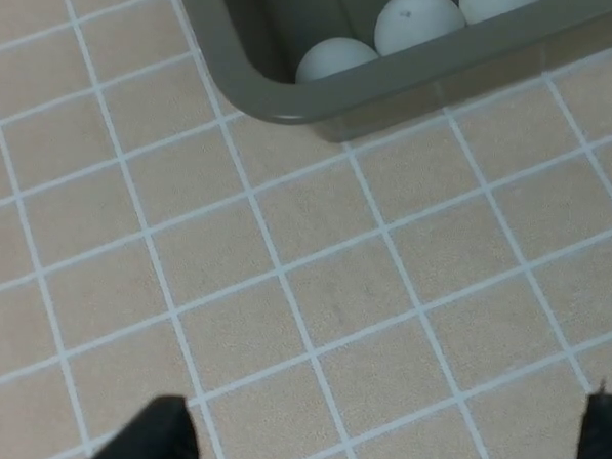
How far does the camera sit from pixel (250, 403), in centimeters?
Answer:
about 36.9 centimeters
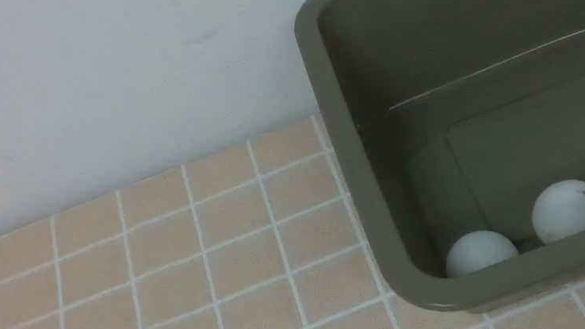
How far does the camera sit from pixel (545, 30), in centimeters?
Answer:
about 46.4 centimeters
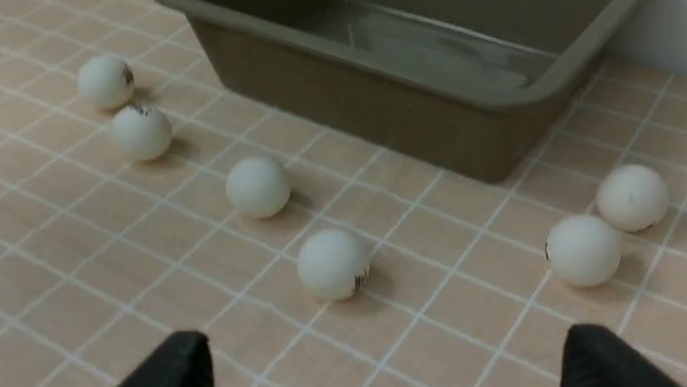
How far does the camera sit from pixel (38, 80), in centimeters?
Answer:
about 65.2 centimeters
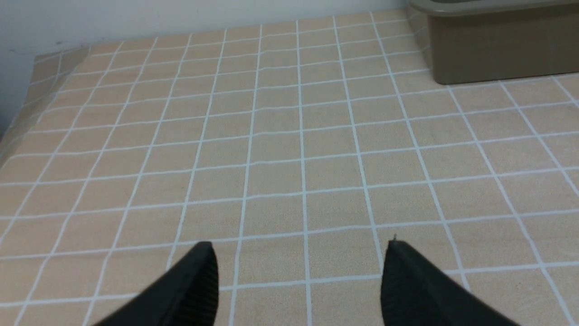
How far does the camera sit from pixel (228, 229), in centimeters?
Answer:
about 29.8 centimeters
